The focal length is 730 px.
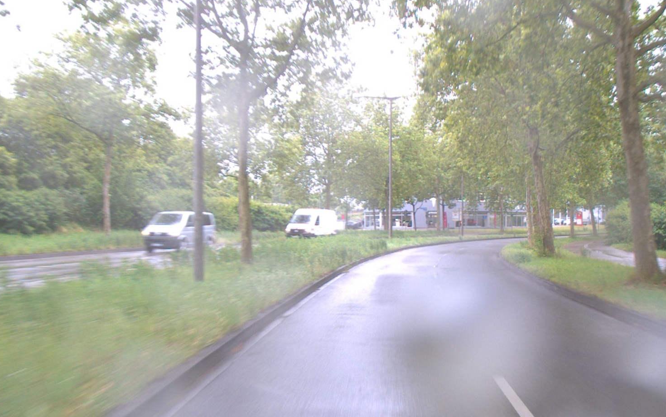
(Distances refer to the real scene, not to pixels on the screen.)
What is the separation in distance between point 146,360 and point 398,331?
169 inches

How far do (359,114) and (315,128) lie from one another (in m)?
6.27

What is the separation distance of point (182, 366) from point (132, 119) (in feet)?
99.2

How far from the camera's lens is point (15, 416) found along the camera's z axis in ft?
16.4

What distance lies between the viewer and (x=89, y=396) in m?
5.78

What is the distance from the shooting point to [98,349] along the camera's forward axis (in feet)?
25.8

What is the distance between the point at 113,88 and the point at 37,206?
9.80 m

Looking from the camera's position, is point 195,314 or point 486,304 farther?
point 486,304

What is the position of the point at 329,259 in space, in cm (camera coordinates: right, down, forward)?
(-10, 150, 2244)

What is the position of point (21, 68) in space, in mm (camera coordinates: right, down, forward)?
(-14692, -6283, 35527)

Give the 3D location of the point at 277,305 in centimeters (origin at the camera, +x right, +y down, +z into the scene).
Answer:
(-94, 157, 1249)

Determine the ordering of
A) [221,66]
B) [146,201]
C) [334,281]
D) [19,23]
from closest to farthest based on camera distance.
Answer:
[19,23], [334,281], [221,66], [146,201]

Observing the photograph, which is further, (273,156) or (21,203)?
(273,156)

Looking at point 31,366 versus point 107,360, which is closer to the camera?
point 31,366

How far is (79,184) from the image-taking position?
54.8 m

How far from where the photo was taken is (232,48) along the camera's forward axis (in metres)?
20.6

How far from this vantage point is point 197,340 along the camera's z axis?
8522 mm

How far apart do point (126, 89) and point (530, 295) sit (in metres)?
29.2

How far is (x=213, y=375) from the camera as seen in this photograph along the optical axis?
24.4ft

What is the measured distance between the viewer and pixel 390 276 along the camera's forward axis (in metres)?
21.3

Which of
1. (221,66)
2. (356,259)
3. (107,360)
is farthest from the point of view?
(356,259)

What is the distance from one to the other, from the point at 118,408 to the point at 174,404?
648mm

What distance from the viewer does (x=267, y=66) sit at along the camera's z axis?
24.6 meters
